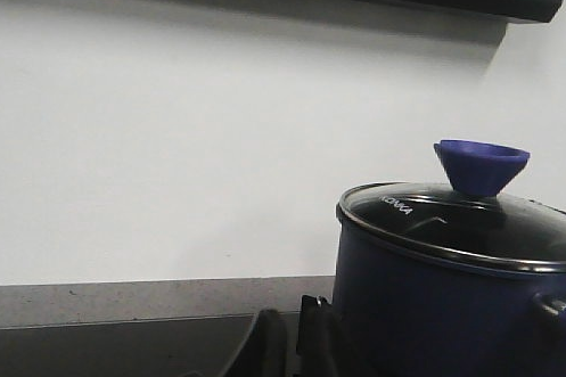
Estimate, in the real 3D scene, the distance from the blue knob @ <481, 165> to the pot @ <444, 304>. 3.7 inches
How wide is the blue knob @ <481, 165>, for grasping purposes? 1.8 inches
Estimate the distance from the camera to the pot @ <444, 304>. 11.8 inches
